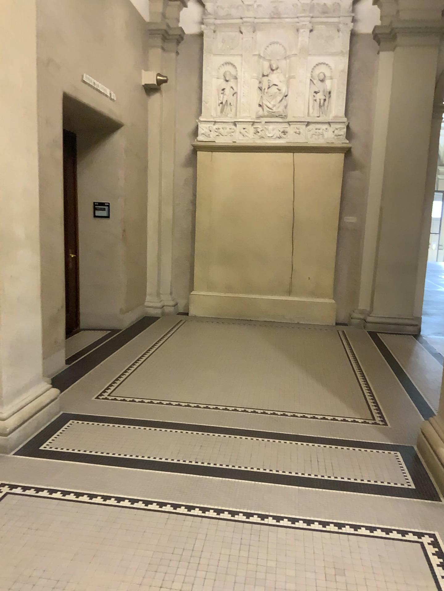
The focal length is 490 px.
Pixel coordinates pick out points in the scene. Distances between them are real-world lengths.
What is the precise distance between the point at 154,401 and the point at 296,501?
68.7 inches

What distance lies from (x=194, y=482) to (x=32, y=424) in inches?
52.3

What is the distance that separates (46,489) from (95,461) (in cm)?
38

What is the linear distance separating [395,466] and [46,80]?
3782mm

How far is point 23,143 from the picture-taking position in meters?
3.23

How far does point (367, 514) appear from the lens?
265cm

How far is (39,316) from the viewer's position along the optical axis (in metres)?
3.94

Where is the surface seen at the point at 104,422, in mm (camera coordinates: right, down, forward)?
(-885, 1011, 3727)

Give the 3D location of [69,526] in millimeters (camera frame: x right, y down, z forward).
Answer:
(-767, 1202, 2492)

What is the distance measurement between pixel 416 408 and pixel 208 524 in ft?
7.93

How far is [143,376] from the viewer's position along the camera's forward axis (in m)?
4.78

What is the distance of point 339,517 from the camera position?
2.62 meters

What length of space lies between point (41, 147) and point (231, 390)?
107 inches

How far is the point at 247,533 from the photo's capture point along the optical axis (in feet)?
8.02

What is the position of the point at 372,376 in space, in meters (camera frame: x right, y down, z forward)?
(1.52, 0.88, 4.96)

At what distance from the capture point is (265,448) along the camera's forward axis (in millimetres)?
3416

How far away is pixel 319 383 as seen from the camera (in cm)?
476

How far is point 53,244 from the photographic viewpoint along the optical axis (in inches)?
179
